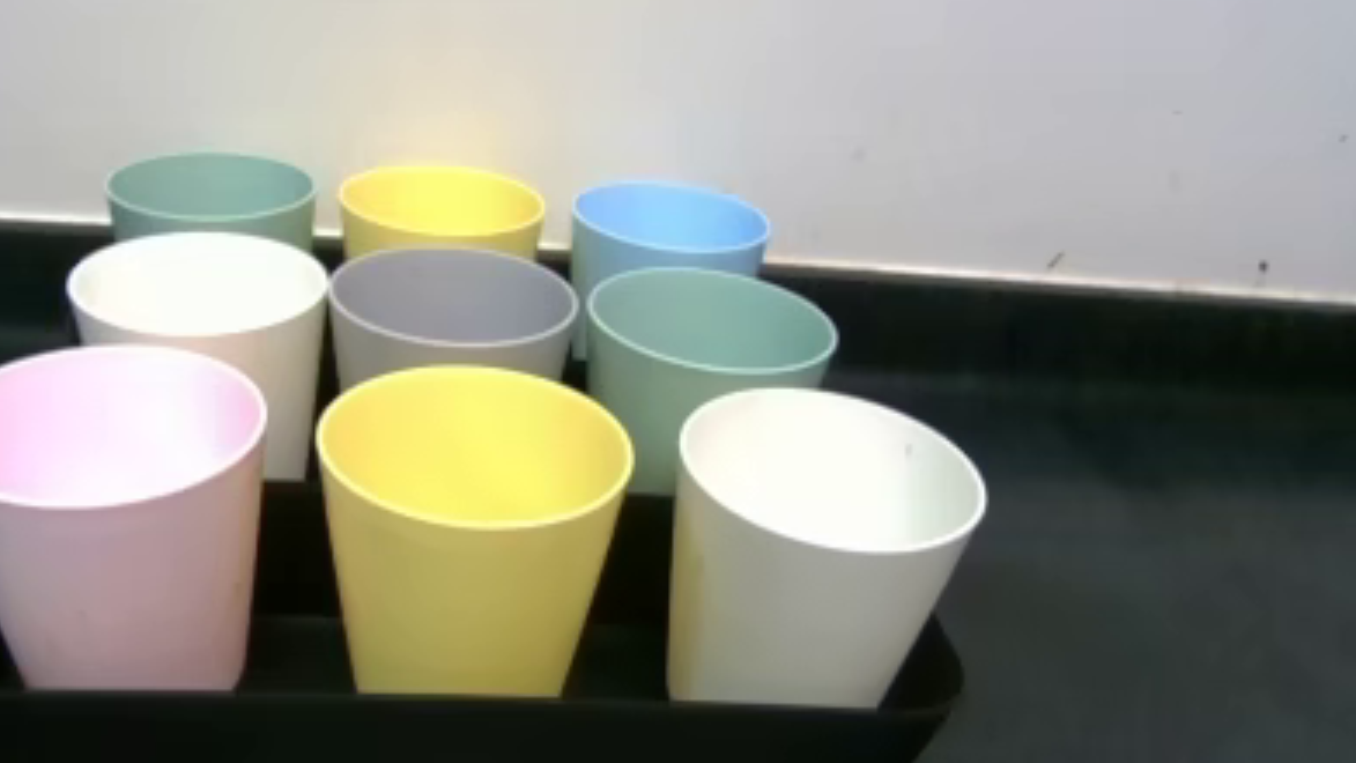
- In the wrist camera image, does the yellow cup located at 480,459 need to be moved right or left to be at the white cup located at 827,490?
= right
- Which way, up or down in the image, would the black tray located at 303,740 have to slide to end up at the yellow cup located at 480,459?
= up
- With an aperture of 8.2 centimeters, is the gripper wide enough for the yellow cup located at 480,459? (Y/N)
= Y
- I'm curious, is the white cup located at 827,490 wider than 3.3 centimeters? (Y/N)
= Y
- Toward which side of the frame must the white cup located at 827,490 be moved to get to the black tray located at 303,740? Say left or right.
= left
